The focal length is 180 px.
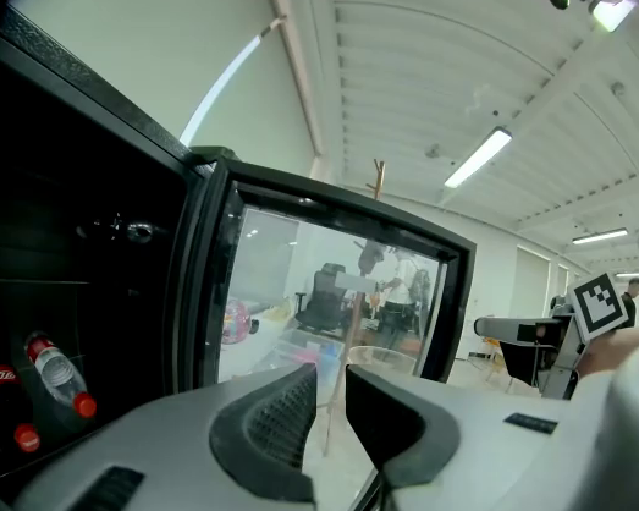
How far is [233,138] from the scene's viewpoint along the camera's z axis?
0.954 metres

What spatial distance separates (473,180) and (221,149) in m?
3.484

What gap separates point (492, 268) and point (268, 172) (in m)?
4.363

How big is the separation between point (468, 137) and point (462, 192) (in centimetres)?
134.4

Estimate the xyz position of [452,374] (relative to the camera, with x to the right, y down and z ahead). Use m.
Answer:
(1.798, 1.583, 1.833)

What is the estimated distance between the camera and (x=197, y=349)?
0.184 metres

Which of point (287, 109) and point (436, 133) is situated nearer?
point (287, 109)

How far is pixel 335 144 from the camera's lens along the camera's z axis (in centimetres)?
244.1

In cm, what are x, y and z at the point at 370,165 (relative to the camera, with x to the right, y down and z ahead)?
(86.1, -155.7, 297.2)

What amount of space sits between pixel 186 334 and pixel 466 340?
387.2 cm

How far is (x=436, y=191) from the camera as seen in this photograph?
3010 millimetres

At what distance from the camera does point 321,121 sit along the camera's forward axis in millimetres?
1905

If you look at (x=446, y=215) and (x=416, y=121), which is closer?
(x=416, y=121)

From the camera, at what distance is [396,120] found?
188.9 centimetres

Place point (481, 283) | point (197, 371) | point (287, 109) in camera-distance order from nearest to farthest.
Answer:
point (197, 371), point (287, 109), point (481, 283)

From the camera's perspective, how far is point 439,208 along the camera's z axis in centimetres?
320.3

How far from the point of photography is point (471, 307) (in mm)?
2719

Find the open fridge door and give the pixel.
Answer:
(301, 296)
